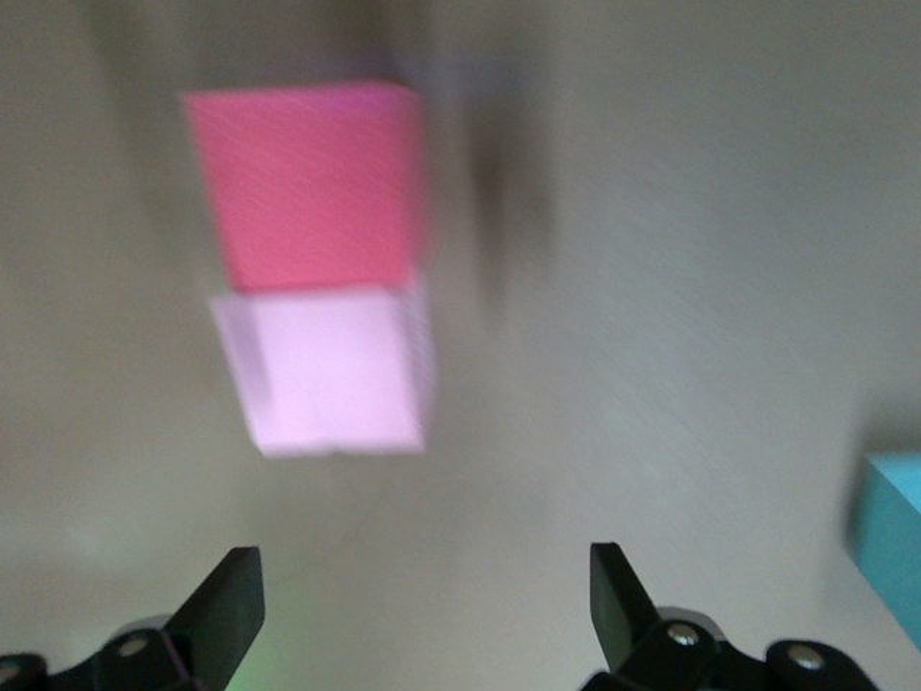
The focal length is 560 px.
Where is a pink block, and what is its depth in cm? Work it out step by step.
Location: (314, 172)
Edges: (301, 88), (311, 286)
Size in pixels = √((311 - 301)² + (286 - 88)²) = 198 px
Physical size ≈ 5.9 cm
Depth = focal length · physical size / size in pixels = 560 · 5.9 / 198 = 16.7 cm
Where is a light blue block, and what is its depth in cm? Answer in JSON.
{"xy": [887, 536], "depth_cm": 23.9}
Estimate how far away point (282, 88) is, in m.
0.217
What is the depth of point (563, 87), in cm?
20.7
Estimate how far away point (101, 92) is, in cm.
22.3
